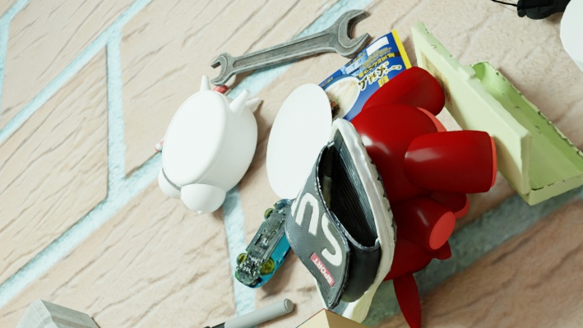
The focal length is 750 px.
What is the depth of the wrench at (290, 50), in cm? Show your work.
Opposite edges: (213, 85), (368, 33)
Physical size across the view ≈ 20.8 cm
Apparent size = √((368 − 213)² + (85 − 33)²) = 163 px
Distance from the camera = focal length × physical size / apparent size = 750 × 20.8 / 163 = 95.7 cm
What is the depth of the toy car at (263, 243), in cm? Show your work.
Opposite edges: (291, 200), (240, 283)
Physical size across the view ≈ 10.6 cm
Apparent size = √((291 − 240)² + (283 − 200)²) = 97 px
Distance from the camera = focal length × physical size / apparent size = 750 × 10.6 / 97 = 82.0 cm
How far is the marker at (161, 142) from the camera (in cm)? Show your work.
Opposite edges: (155, 149), (224, 85)
Physical size across the view ≈ 13.1 cm
Apparent size = √((224 − 155)² + (149 − 85)²) = 94 px
Distance from the camera = focal length × physical size / apparent size = 750 × 13.1 / 94 = 104.5 cm
